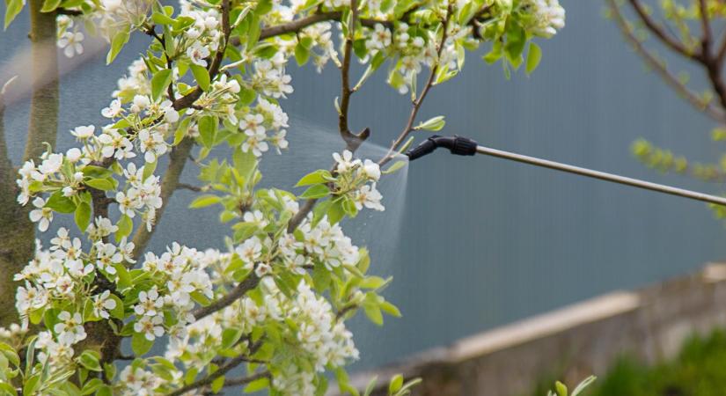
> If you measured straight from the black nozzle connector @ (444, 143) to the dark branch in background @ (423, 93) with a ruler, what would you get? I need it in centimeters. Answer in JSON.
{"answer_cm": 5.8}
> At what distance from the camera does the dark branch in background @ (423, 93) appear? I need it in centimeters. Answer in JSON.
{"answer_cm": 123.5}
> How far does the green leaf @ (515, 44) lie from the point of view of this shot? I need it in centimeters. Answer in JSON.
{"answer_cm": 126.3}
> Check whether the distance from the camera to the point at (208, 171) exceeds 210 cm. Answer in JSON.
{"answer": false}
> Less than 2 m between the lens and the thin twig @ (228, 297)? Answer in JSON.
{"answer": true}
